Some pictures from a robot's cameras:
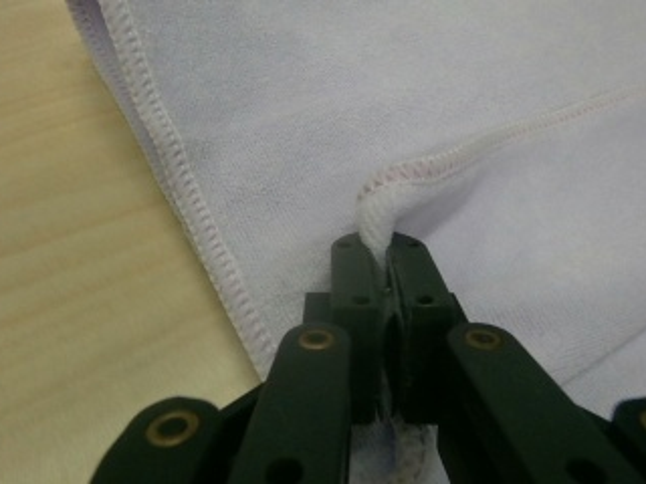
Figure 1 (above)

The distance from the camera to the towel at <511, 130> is 6.4 inches.
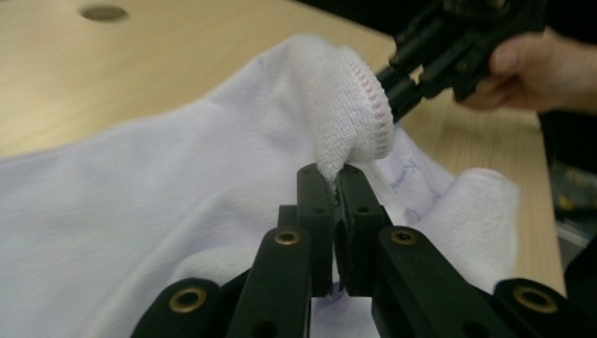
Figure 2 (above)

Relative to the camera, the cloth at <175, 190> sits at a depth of 7.9 inches.
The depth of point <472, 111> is 15.2 inches.
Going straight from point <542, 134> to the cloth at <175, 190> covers 17.2 inches.
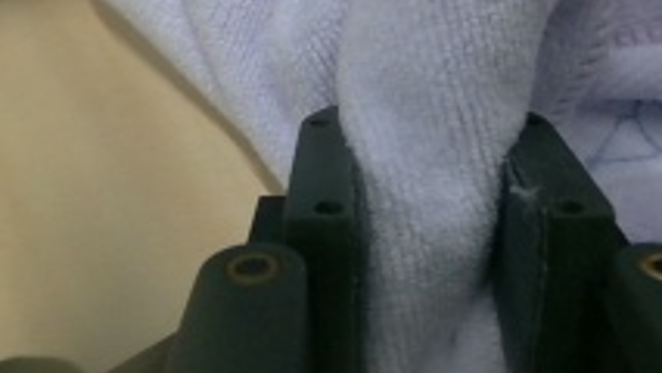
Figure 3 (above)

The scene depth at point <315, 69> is 4.5 inches.
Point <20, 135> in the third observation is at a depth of 6.3 inches.
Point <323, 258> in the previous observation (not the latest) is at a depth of 3.2 inches.
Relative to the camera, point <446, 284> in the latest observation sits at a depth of 3.5 inches.
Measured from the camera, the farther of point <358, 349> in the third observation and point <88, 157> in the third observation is point <88, 157> in the third observation.
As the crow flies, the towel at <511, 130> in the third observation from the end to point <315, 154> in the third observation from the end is 3.2 inches.
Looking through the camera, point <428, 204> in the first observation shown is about 5.0 inches away.
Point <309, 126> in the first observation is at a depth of 5.3 inches.
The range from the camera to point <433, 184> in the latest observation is 3.5 inches.
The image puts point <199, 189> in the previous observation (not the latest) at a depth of 8.1 inches.
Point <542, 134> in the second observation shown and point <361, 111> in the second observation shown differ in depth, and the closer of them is point <361, 111> in the second observation shown.
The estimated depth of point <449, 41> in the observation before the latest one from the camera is 9.4 inches.
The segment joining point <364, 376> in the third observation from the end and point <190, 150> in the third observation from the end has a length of 2.9 inches.
